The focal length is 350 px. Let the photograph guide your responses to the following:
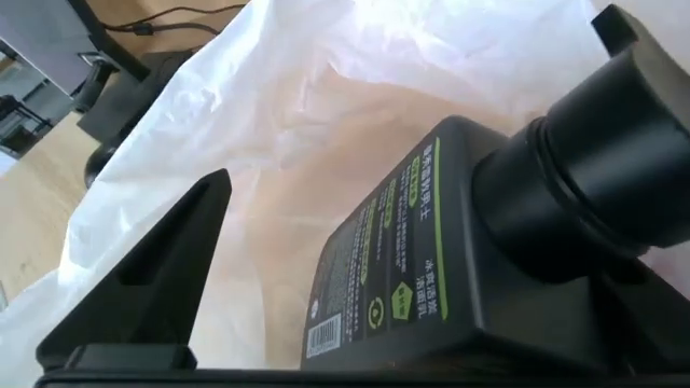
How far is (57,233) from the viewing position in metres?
0.463

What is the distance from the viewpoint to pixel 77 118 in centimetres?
65.3

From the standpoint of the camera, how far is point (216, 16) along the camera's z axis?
561 millimetres

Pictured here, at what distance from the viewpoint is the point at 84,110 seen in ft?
2.086
